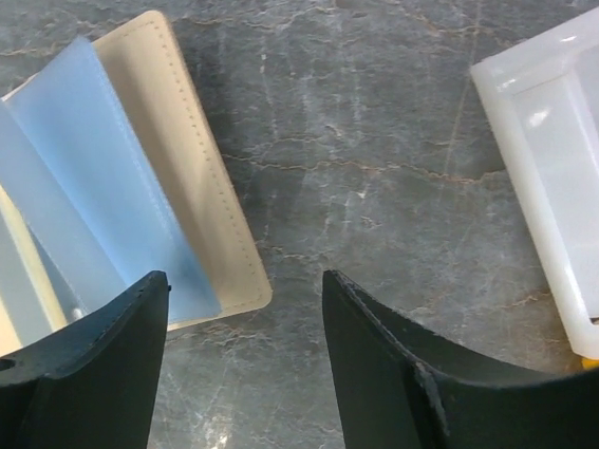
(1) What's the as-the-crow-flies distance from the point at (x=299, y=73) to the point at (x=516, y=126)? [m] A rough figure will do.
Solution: Around 0.08 m.
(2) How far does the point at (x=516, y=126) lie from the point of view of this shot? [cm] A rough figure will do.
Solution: About 17 cm from the camera.
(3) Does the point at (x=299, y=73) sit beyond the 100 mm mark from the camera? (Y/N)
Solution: Y
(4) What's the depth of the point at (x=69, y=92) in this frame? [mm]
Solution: The depth is 145 mm.
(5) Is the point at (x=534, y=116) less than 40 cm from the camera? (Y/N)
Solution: Y
